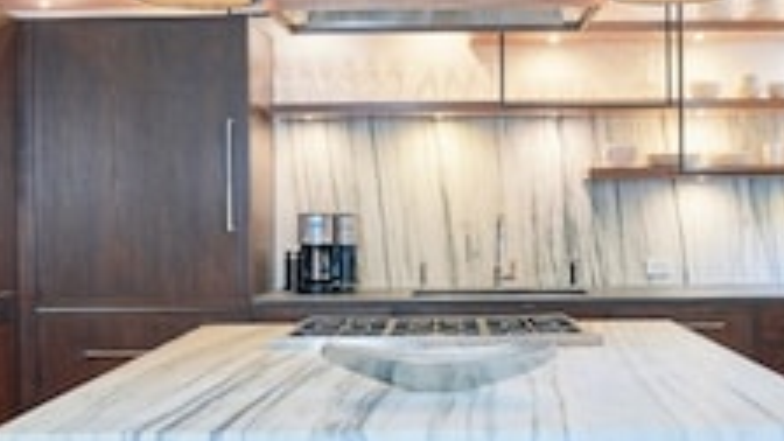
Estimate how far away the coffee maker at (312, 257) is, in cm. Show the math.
Endpoints: (313, 211), (316, 293)
Physical size ≈ 36.7 cm
Size in pixels = √((316 − 313)² + (293 − 211)²) = 82 px
Focal length ≈ 1130 px
Distance = focal length × physical size / size in pixels = 1130 × 36.7 / 82 = 505.7 cm
